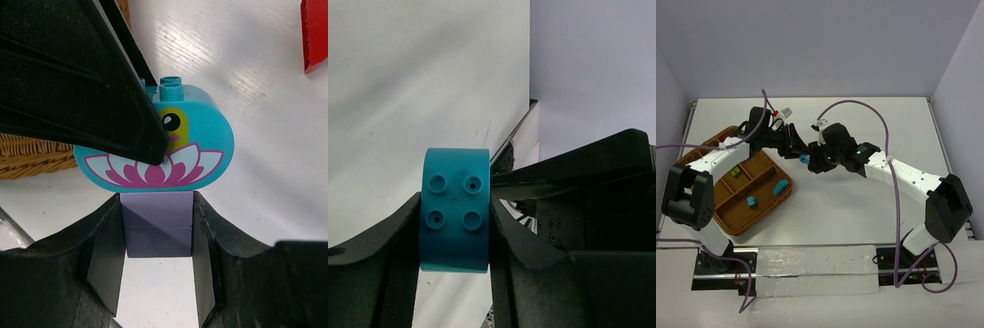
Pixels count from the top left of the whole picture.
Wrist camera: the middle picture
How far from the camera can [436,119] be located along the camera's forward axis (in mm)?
394

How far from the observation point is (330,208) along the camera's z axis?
26.6cm

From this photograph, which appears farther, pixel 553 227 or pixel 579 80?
pixel 579 80

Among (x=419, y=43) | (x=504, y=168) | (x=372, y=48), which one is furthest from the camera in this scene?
(x=504, y=168)

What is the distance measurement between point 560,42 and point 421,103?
0.44 m

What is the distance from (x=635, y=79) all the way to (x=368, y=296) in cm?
70.5

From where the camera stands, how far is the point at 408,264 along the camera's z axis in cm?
10.1

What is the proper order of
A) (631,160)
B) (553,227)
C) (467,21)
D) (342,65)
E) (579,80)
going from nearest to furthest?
1. (631,160)
2. (553,227)
3. (342,65)
4. (467,21)
5. (579,80)

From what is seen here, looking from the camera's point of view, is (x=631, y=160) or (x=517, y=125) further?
(x=517, y=125)

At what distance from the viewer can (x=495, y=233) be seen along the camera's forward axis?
10.4cm

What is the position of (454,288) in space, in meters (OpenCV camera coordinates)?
(-0.079, 0.263, 0.595)

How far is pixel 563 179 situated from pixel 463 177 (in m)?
0.06

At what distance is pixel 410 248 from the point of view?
106mm

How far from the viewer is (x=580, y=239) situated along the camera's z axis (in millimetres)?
179

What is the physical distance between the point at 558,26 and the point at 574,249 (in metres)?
0.59

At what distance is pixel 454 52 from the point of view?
39.5 centimetres

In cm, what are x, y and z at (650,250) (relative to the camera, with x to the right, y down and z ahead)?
(7.5, 4.1, 14.2)

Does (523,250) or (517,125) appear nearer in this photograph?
(523,250)

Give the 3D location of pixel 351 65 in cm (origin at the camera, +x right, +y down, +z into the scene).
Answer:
(-13.0, -9.1, 25.2)

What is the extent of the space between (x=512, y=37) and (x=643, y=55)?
278 mm

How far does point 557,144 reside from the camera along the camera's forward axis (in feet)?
2.79

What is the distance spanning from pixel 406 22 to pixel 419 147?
0.15m

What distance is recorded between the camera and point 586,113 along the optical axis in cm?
74.7
